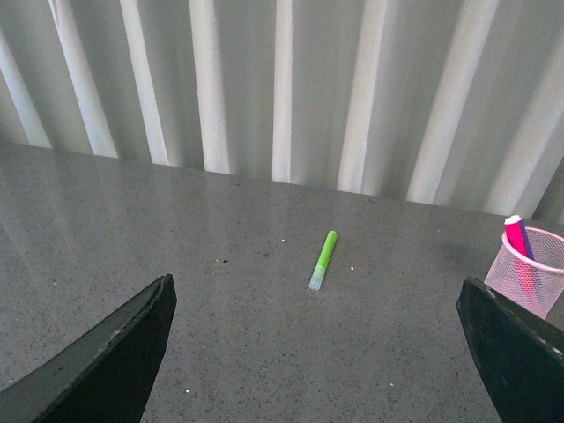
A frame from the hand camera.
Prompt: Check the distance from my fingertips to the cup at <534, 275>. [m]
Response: 0.427 meters

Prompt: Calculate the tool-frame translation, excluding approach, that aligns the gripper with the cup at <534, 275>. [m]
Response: right 0.291 meters; down 0.197 meters

